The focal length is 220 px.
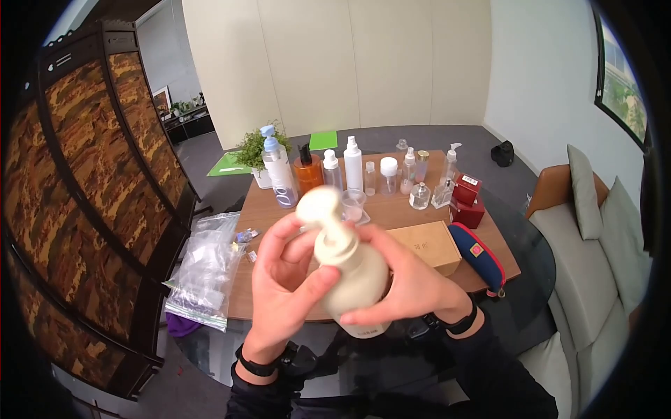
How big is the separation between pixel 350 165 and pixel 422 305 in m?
0.420

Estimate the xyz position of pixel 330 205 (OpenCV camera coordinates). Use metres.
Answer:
(-0.001, 0.002, 0.134)

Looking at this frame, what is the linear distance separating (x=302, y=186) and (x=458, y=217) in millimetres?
410

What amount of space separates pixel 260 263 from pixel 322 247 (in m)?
0.061

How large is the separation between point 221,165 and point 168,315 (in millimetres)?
2018

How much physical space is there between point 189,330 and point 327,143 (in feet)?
7.297

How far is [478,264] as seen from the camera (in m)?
0.371

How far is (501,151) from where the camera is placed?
5.109 ft

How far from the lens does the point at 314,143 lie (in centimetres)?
229.6

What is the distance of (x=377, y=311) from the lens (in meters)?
0.172

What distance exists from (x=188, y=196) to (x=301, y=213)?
177.2 cm

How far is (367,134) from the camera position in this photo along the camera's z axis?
92.08 inches

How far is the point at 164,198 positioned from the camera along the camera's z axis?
44.73 inches

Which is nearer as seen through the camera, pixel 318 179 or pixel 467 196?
pixel 467 196

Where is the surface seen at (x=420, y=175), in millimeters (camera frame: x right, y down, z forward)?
(268, -81, 607)

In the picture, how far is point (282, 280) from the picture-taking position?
185 millimetres

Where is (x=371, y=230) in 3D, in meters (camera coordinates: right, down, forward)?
(0.036, 0.026, 0.190)

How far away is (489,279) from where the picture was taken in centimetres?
34.9

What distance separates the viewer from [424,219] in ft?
1.706
